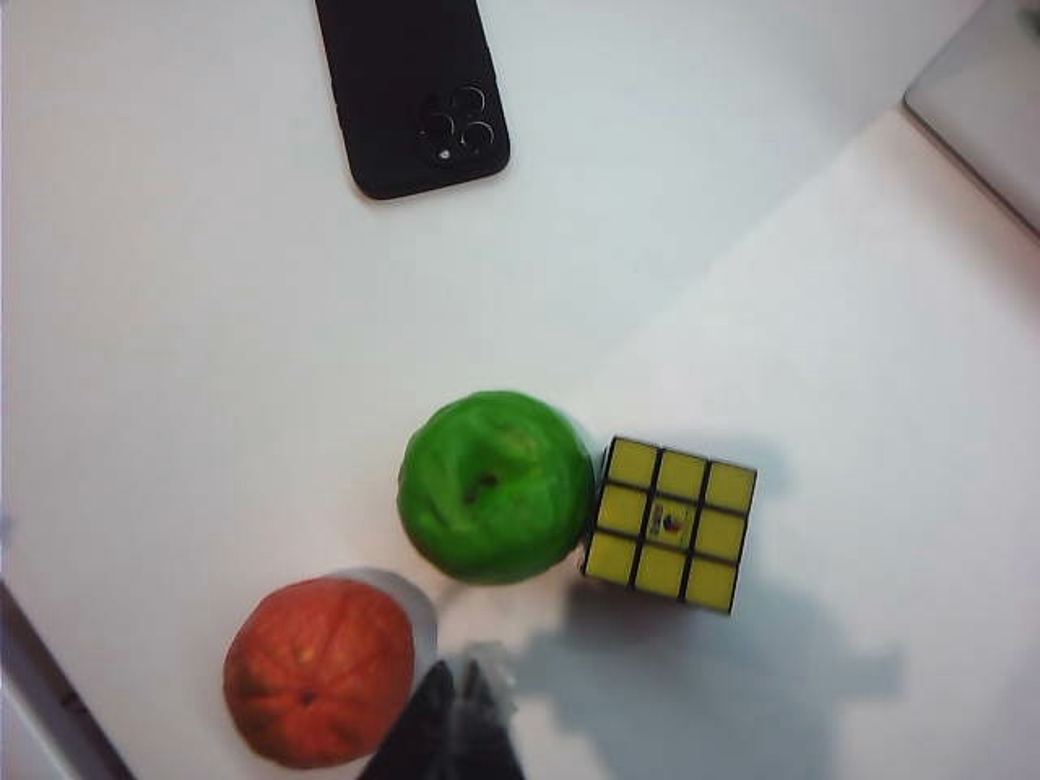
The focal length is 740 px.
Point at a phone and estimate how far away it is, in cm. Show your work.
Position in the image: (410, 60)
Opposite edges: (336, 103), (492, 69)
Apparent size = √((492 − 336)² + (103 − 69)²) = 160 px
True size ≈ 8.0 cm
Depth = focal length × true size / apparent size = 740 × 8.0 / 160 = 37.0 cm
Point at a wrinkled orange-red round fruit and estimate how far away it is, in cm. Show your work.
Position in the image: (319, 665)
Opposite edges: (225, 672), (413, 672)
Apparent size = 413 − 225 = 188 px
True size ≈ 6.9 cm
Depth = focal length × true size / apparent size = 740 × 6.9 / 188 = 27.2 cm
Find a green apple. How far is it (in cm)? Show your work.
Position in the image: (496, 472)
Opposite edges: (398, 487), (592, 487)
Apparent size = 592 − 398 = 194 px
True size ≈ 7.3 cm
Depth = focal length × true size / apparent size = 740 × 7.3 / 194 = 27.8 cm
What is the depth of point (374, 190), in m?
0.365
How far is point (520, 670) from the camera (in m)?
0.328
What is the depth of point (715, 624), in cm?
32.8
